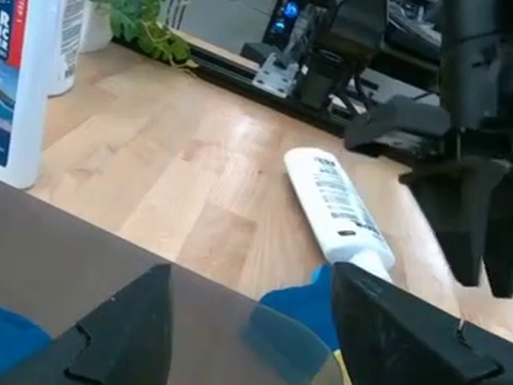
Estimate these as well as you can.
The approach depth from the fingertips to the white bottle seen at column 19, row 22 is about 0.20 m.
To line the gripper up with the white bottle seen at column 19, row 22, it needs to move 0.12 m to the left.
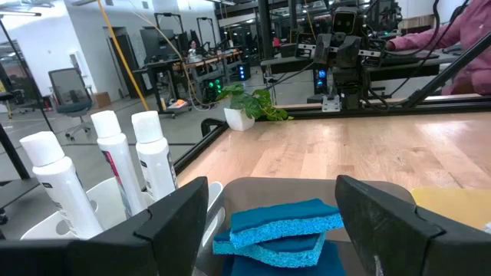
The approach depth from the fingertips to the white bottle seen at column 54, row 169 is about 0.12 m.
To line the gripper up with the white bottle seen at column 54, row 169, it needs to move 0.20 m to the left.
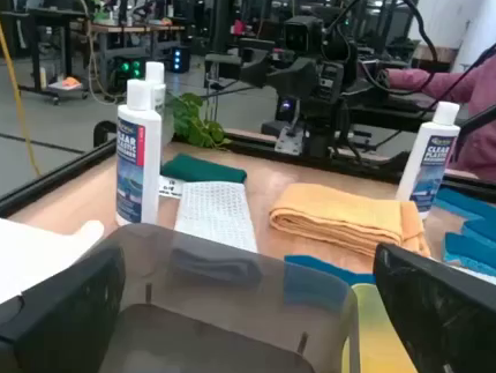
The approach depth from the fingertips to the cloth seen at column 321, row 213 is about 0.36 m.
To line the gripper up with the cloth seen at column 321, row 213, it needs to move 0.13 m to the right.
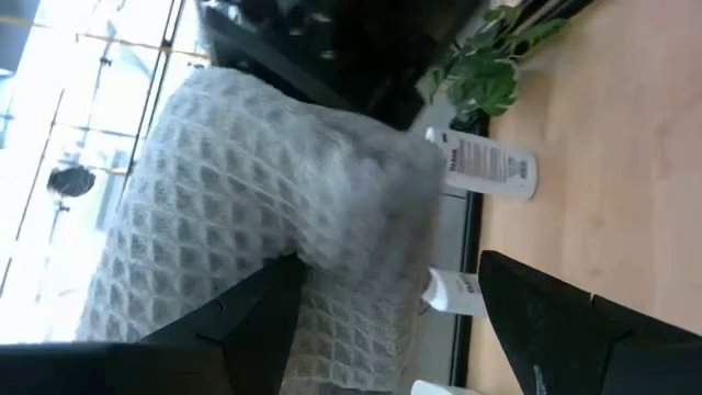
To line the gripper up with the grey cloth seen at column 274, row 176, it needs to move 0.03 m to the left.
